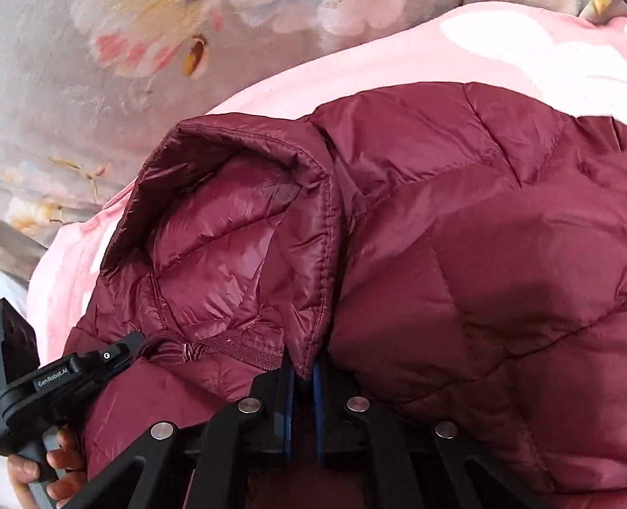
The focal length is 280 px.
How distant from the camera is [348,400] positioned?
3.01 inches

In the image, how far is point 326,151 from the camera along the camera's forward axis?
11.1 cm

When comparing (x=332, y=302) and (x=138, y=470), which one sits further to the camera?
(x=332, y=302)

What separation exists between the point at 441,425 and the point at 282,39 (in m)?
0.335

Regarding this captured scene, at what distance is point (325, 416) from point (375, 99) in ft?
0.451

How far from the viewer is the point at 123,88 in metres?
0.232

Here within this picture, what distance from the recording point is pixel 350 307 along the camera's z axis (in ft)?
0.330

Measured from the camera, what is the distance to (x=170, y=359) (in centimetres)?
15.8

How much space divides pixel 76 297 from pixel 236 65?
0.438 meters

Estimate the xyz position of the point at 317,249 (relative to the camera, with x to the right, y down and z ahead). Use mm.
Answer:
(1, -2, 102)

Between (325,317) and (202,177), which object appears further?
(202,177)

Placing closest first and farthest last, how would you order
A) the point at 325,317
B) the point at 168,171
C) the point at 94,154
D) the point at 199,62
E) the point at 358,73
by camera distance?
the point at 325,317, the point at 168,171, the point at 358,73, the point at 199,62, the point at 94,154

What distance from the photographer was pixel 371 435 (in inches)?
2.43

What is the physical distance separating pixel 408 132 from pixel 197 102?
0.954 ft

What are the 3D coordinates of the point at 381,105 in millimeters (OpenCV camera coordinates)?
(32, -72, 120)

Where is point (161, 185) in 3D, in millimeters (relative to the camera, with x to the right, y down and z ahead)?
(-104, -50, 172)

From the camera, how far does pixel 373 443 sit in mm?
59

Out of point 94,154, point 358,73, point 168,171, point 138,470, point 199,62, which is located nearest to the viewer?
point 138,470

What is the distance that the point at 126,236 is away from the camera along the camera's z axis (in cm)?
20.0

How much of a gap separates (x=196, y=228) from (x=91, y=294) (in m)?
0.318

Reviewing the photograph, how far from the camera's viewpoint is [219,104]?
0.301 m

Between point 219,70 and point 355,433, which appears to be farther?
point 219,70
